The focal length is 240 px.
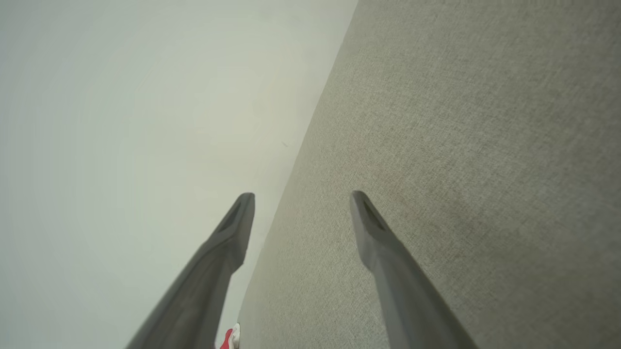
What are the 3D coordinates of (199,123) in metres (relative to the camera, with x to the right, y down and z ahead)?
(-0.272, -0.169, 0.567)

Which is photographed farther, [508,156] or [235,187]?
[235,187]

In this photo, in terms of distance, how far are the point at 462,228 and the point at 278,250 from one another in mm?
316

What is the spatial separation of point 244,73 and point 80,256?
2.537ft

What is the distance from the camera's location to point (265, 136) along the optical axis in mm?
608

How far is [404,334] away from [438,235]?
99 millimetres

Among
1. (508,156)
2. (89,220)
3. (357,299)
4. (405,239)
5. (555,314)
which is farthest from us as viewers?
(89,220)

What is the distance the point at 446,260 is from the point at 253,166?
22.63 inches

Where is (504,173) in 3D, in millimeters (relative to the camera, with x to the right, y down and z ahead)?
(97, -10, 117)

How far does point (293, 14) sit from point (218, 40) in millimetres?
166

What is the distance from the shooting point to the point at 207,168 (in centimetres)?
63.0

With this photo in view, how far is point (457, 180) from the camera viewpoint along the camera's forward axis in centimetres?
13.8

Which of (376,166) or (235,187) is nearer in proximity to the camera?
(376,166)

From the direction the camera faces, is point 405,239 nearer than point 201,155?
Yes

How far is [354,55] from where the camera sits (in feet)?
0.974

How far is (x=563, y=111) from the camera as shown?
0.322 ft

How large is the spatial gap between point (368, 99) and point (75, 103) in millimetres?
651

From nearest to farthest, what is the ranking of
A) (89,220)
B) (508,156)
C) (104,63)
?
(508,156), (104,63), (89,220)

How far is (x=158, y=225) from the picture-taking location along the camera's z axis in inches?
27.56

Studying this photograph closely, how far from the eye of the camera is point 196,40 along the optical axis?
480mm

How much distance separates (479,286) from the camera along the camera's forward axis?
119 mm

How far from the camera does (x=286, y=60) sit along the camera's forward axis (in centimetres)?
52.3

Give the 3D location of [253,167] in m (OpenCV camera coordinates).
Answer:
(-0.161, -0.070, 0.648)
